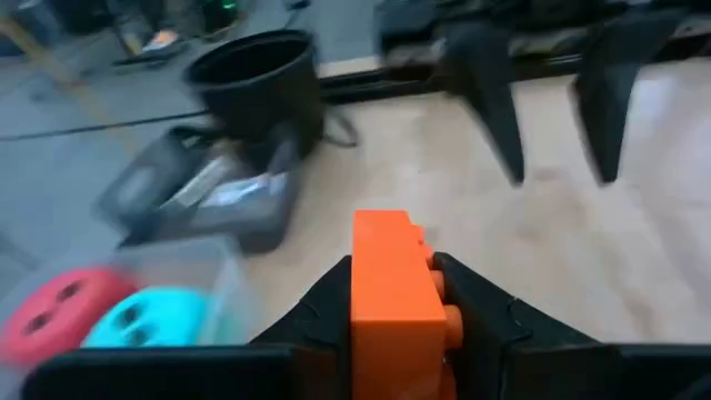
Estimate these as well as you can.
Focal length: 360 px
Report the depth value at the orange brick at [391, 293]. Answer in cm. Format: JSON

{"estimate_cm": 7.7}

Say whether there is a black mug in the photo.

Yes, there is a black mug near the top left.

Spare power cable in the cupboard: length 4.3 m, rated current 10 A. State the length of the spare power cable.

4.3 m

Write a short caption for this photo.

A gripper holds an orange studded brick above a light wooden tabletop.

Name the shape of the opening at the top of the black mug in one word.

Round

